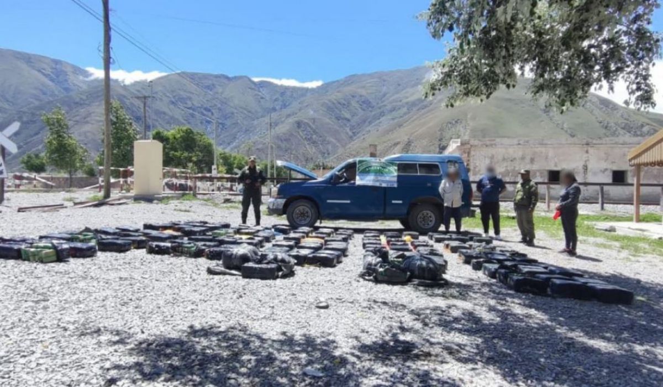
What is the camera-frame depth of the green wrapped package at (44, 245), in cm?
705.1
